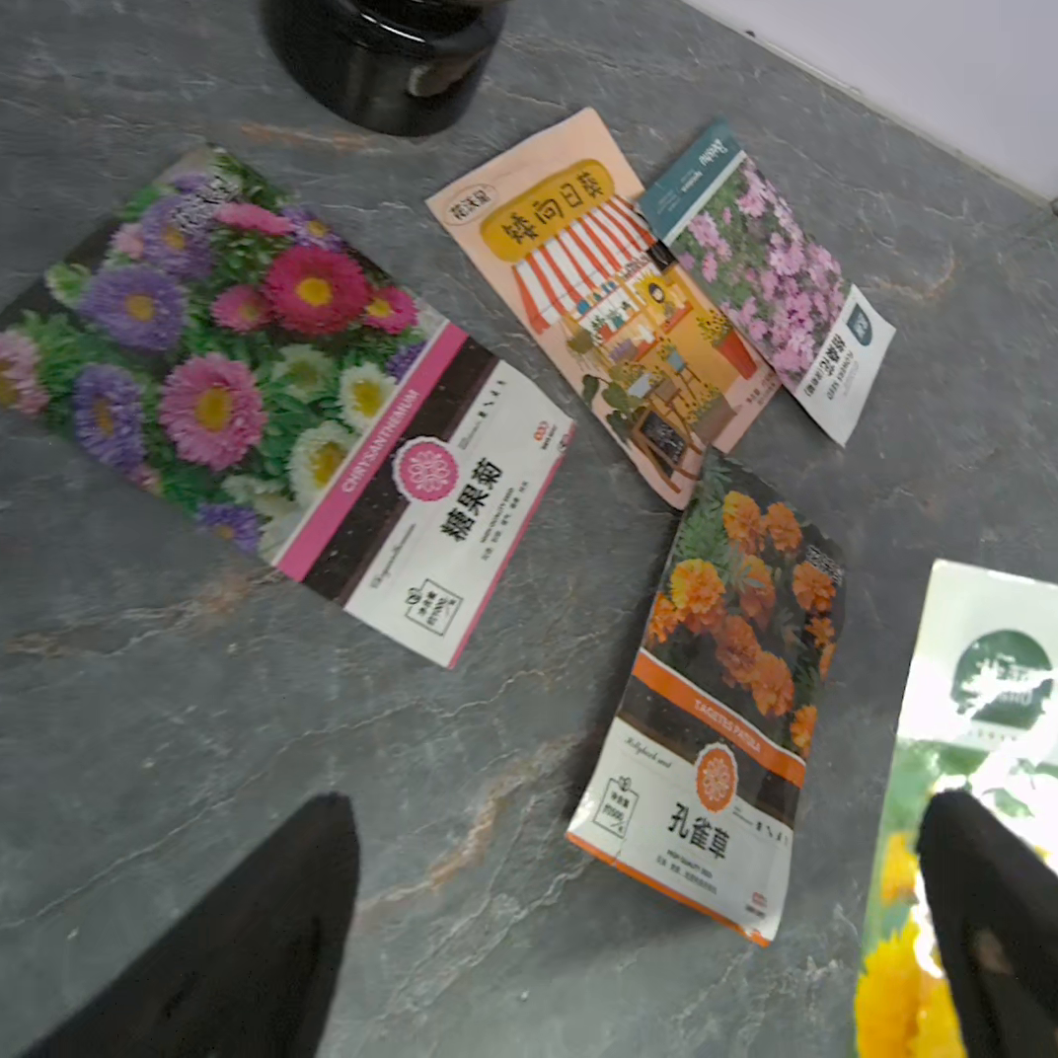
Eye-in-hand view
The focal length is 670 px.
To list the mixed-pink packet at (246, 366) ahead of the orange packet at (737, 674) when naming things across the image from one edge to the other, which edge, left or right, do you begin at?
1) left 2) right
1
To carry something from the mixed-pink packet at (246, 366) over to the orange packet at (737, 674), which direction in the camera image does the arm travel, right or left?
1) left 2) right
2
